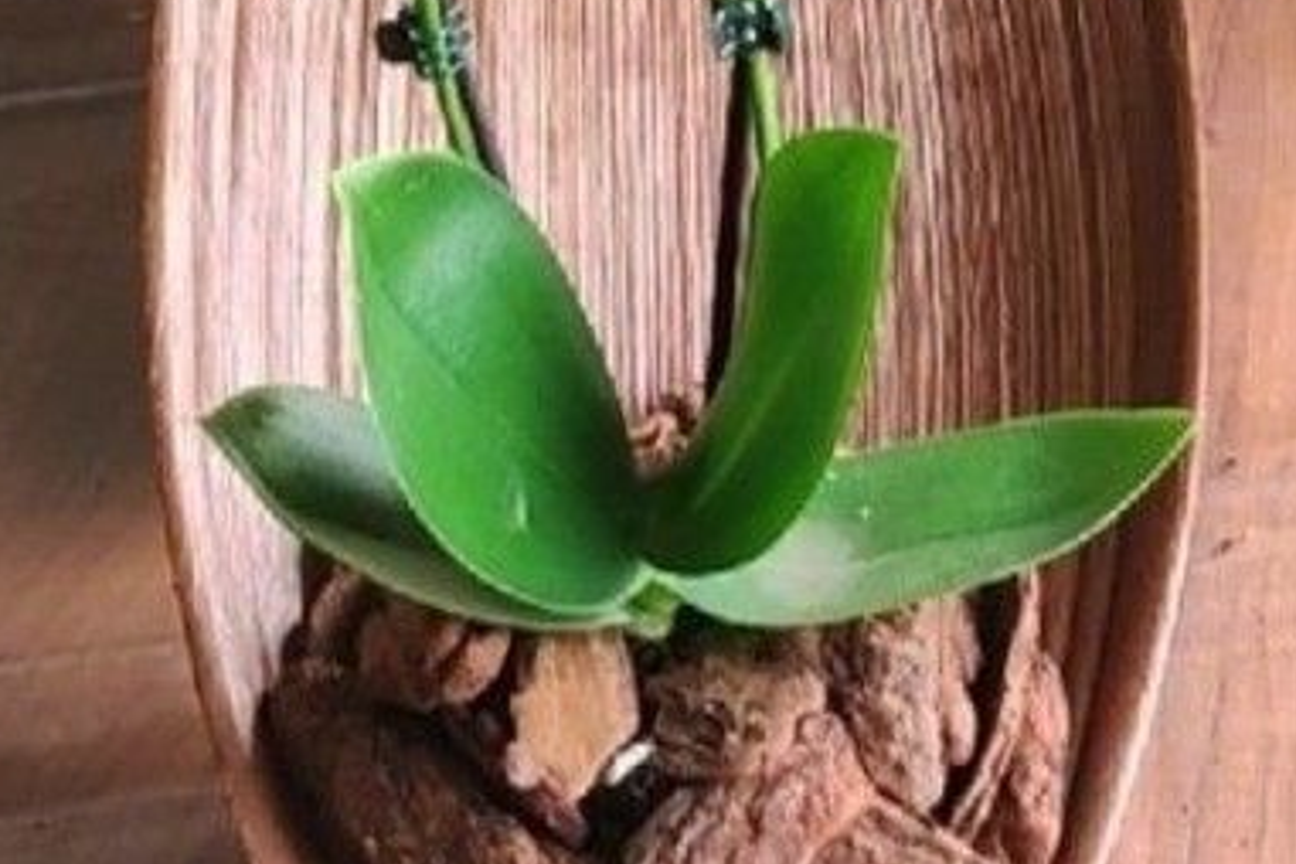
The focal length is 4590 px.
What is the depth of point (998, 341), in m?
1.02
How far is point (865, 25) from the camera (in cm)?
103.4
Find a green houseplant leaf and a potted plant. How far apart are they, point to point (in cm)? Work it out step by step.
Green houseplant leaf: at (950, 511), depth ≈ 88.3 cm
Potted plant: at (491, 450), depth ≈ 86.6 cm
Gap across the image ≈ 8.8 cm
Depth gap = 88.3 - 86.6 = 1.7 cm
Straight-line distance = sqrt(gap across the image^2 + depth gap^2) = sqrt(8.8^2 + 1.7^2) = 9.0 cm
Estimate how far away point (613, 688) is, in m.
0.90
